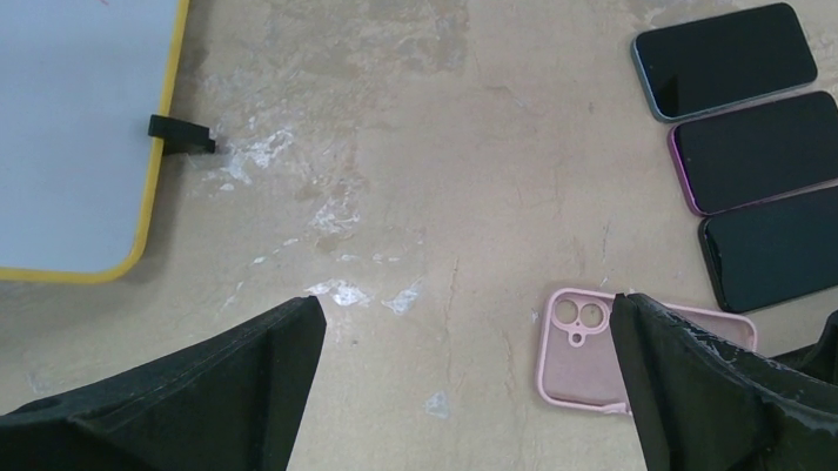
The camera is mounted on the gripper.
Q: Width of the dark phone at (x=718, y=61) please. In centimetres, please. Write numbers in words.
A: seven centimetres
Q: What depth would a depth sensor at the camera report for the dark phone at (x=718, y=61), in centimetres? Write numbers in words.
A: thirty-eight centimetres
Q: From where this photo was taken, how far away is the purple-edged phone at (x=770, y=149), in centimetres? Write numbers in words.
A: thirty-seven centimetres
